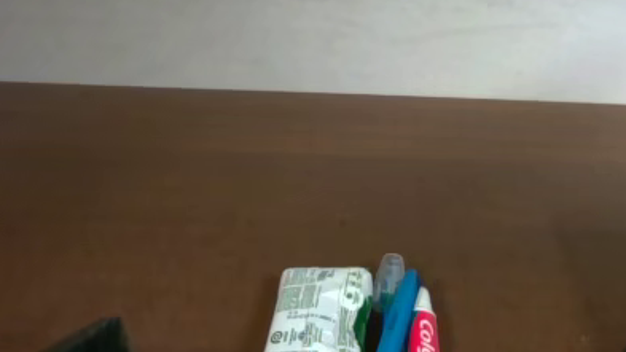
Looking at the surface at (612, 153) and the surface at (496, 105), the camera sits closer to the surface at (612, 153).
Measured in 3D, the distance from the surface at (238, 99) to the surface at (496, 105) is 0.304 meters.
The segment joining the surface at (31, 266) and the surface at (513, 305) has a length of 0.328 meters.
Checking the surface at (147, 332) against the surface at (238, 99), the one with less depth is the surface at (147, 332).
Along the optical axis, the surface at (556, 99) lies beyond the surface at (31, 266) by 0.203 meters.
